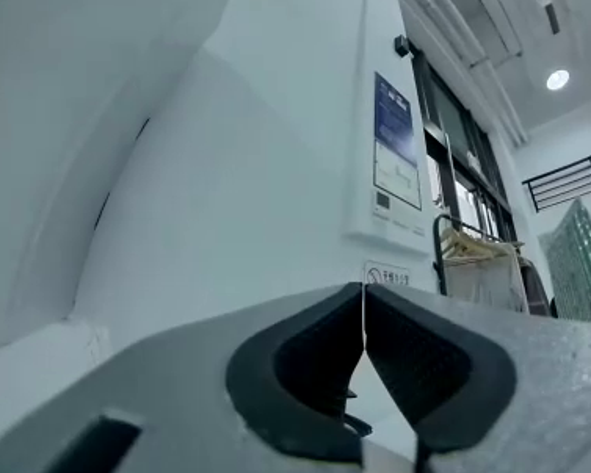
<question>Find the depth of the spot at pixel <206, 0>. [meters] Tell me briefly.</question>
<answer>From the viewpoint of this photo, the spot at pixel <206, 0> is 0.32 metres away.</answer>
<question>Check whether the spot at pixel <267, 7> lies at a greater depth than the spot at pixel <431, 41>.</question>
<answer>no</answer>
<question>I'm checking: the spot at pixel <449, 119> further than 2.2 metres from the camera?</question>
<answer>yes</answer>
